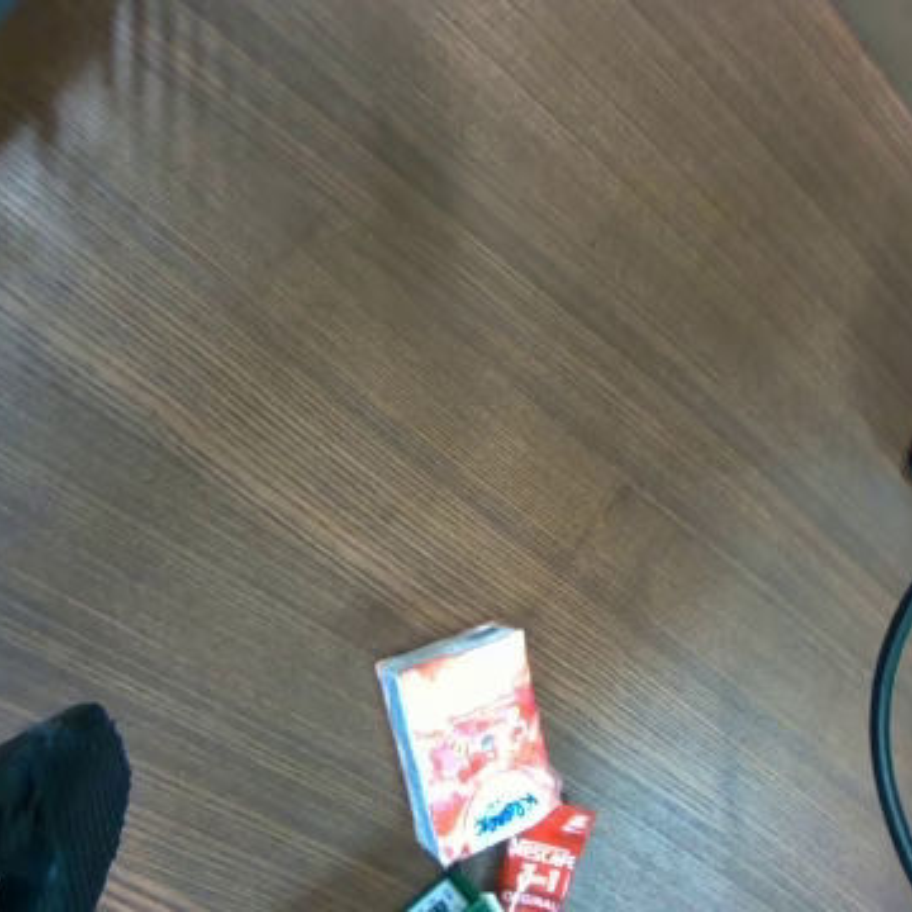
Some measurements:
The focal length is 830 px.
Question: Determine the lateral and vertical displacement of the end effector required to align it with the red packet located at (548, 847) in the end effector's frame. [meters] Round it.
Answer: right: 0.00, down: 0.22

Question: How far to go forward till I'm level with the red packet located at (548, 847), in meters? Round it. Digits only.
Answer: 0.16

